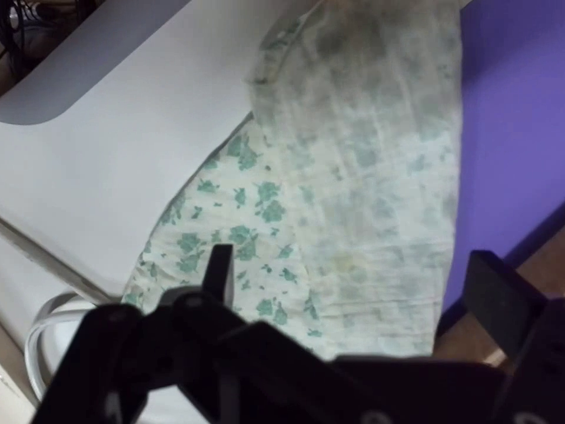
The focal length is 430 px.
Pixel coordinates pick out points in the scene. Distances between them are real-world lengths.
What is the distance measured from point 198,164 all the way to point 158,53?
7.3 centimetres

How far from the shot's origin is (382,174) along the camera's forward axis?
267 millimetres

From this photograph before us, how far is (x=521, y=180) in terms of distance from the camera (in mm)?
271

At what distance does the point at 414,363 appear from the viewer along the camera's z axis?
0.317 ft

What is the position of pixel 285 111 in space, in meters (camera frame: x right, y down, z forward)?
(0.002, -0.057, 0.244)

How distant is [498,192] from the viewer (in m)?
0.275

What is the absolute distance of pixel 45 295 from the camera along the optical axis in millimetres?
340

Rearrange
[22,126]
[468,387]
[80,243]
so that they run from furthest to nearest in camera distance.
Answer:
1. [80,243]
2. [22,126]
3. [468,387]

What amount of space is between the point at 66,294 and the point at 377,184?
253 millimetres

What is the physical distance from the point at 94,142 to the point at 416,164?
0.693 feet

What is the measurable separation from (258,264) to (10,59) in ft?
3.044

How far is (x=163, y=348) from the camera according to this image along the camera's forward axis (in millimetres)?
111

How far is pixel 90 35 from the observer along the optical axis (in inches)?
10.57

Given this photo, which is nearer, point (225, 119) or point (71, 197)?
point (225, 119)

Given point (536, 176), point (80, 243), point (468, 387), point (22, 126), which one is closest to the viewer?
point (468, 387)

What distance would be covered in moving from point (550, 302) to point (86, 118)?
0.277 m

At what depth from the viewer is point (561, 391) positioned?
7.9 centimetres

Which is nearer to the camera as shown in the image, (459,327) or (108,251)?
(459,327)

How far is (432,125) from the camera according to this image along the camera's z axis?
0.254m

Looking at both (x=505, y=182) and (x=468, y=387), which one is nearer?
(x=468, y=387)

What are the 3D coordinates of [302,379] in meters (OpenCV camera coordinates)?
(0.004, 0.031, 0.081)

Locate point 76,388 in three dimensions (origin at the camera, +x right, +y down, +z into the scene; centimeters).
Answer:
(-4.0, 3.4, 8.2)

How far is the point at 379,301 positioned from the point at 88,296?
21.6 centimetres
